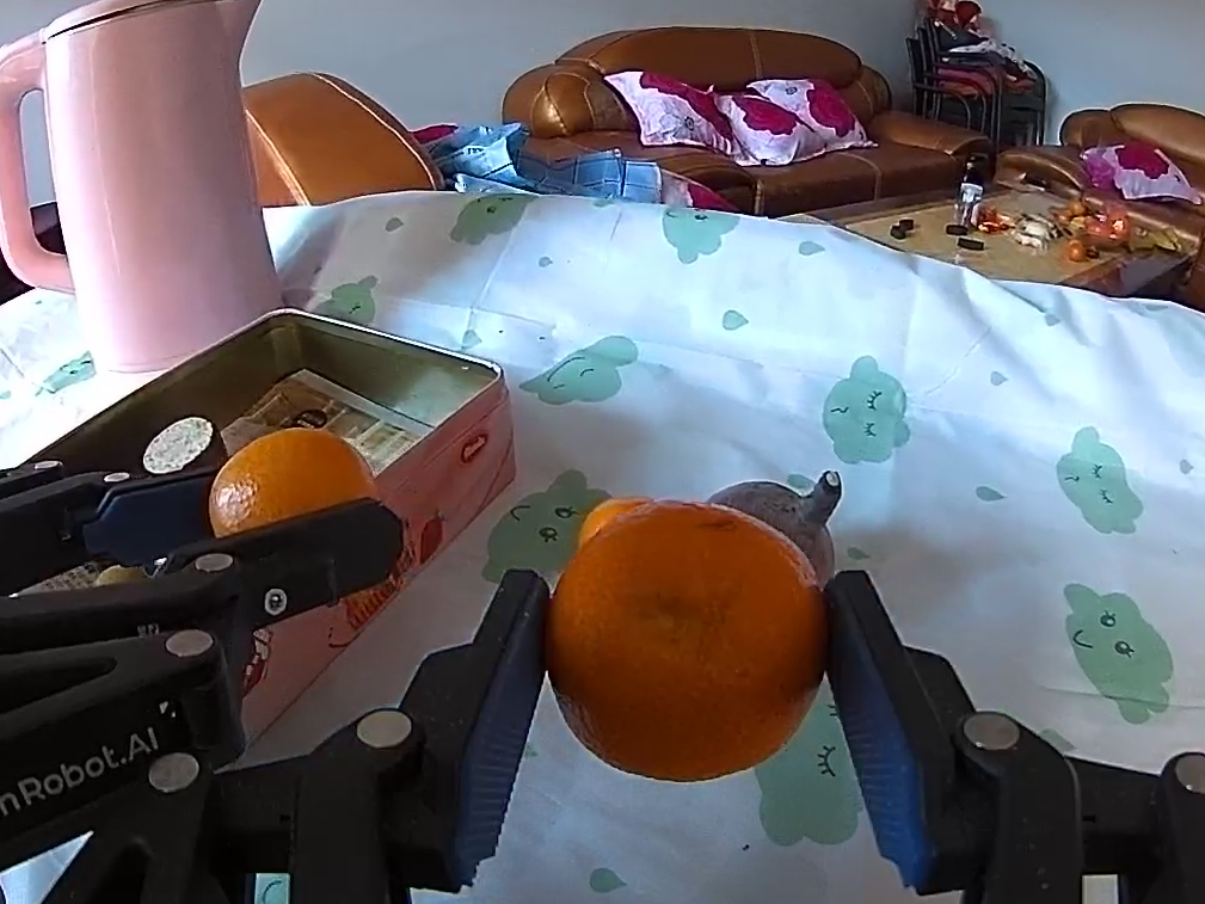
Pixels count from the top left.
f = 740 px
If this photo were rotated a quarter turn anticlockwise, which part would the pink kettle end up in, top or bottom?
bottom
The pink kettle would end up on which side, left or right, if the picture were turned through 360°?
left
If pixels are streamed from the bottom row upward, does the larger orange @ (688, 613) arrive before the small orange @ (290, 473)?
yes
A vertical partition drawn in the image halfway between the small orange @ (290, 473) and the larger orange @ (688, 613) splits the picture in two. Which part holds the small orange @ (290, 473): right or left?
left
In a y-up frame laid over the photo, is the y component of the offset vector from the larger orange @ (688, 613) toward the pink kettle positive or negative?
positive
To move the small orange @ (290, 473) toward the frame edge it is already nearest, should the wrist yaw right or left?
right
